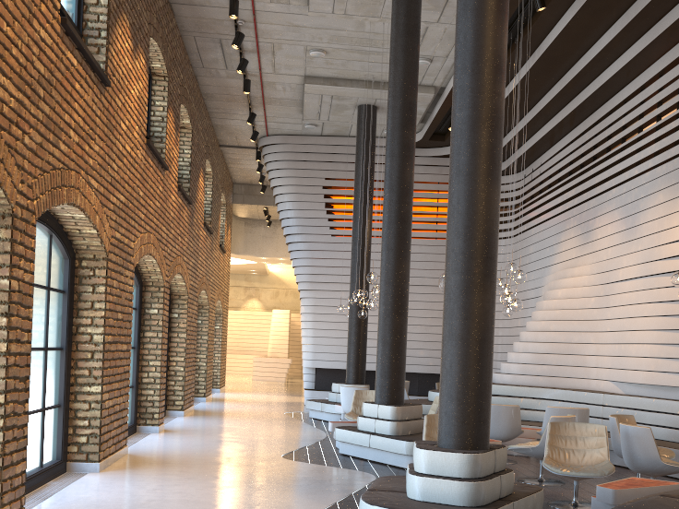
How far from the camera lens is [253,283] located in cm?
3929

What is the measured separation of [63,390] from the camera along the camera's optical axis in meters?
8.16

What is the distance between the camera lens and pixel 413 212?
1853cm

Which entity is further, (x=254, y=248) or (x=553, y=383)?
(x=254, y=248)

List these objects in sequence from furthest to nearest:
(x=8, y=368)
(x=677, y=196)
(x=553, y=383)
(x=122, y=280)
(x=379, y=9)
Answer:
(x=553, y=383), (x=379, y=9), (x=677, y=196), (x=122, y=280), (x=8, y=368)

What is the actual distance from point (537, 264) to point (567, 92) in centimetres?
368

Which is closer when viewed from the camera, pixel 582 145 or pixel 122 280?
pixel 122 280

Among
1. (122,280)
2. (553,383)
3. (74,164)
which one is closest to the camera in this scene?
(74,164)

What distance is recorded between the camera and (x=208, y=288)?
730 inches

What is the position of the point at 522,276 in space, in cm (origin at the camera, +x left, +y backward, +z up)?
(-217, -959, -25)

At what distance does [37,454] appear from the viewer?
7469mm

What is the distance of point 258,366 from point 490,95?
26155 mm

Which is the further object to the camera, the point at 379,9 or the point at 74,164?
the point at 379,9

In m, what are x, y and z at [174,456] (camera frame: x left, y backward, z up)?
(1.97, -9.58, -2.41)

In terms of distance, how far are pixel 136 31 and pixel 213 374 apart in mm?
14066

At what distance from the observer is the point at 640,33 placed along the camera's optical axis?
1070 cm

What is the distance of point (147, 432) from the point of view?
39.4 feet

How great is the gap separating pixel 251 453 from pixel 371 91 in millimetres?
7492

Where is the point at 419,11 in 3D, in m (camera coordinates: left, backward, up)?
(-1.00, -10.54, 3.00)

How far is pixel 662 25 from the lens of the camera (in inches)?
399

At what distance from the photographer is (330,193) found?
61.7 ft

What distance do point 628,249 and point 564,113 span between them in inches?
134

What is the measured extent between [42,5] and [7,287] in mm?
2135
